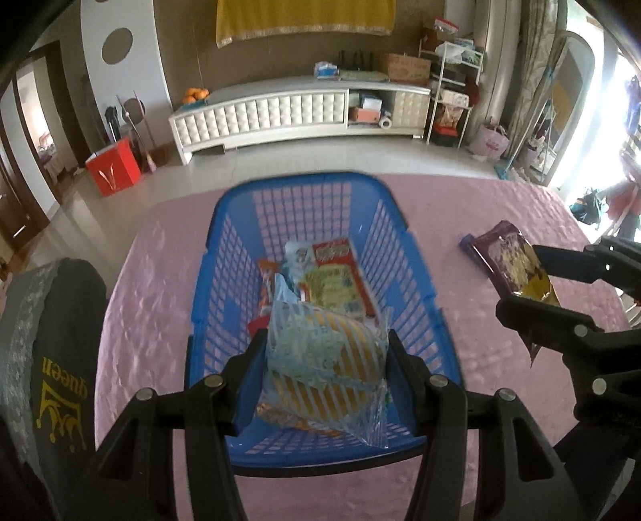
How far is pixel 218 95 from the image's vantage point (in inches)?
45.14

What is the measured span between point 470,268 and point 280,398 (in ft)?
1.14

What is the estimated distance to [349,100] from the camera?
1.29m

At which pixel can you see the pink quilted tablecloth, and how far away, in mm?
(461, 225), 391 mm

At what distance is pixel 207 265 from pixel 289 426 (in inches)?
6.17

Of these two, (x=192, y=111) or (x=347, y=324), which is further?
(x=192, y=111)

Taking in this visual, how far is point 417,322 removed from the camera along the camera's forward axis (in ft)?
0.58

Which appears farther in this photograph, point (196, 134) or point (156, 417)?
point (196, 134)

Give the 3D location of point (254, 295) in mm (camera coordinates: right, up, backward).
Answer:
(-84, -32, -288)

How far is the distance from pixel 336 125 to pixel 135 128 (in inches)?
59.65

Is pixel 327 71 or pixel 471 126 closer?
pixel 327 71

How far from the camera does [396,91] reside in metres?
1.21

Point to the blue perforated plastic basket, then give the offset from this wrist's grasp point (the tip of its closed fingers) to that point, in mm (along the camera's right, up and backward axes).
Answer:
(224, 257), offset (-94, 46, -90)

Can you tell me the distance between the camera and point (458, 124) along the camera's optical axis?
53.74 inches

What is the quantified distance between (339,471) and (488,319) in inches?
11.41

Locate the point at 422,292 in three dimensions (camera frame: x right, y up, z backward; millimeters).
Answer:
(73, -18, -173)

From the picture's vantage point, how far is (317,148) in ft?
4.58

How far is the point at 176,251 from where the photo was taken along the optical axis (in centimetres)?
35.4

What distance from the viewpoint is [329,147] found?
55.21 inches
